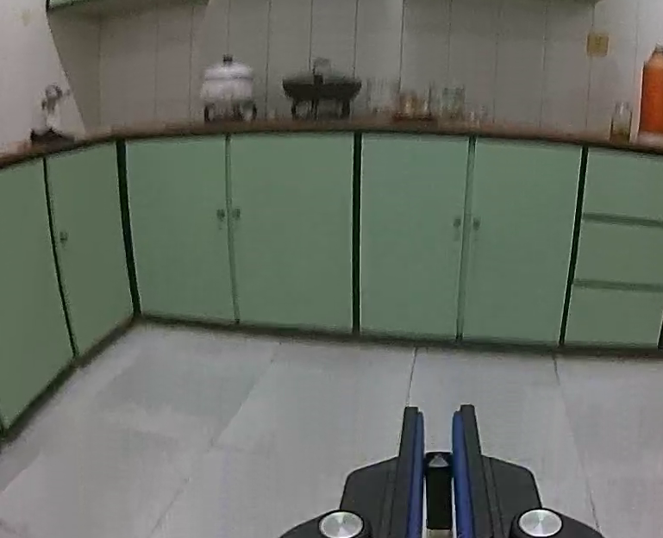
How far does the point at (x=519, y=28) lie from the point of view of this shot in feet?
Its depth is about 6.3 feet.

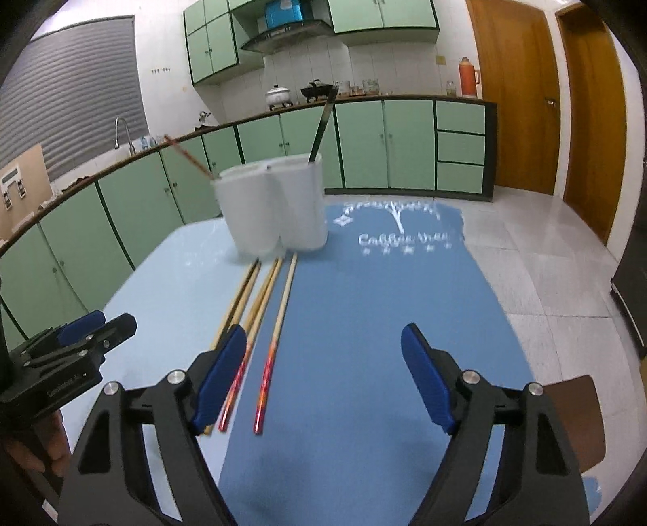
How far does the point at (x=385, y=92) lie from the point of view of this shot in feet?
Its depth is about 5.9 feet.

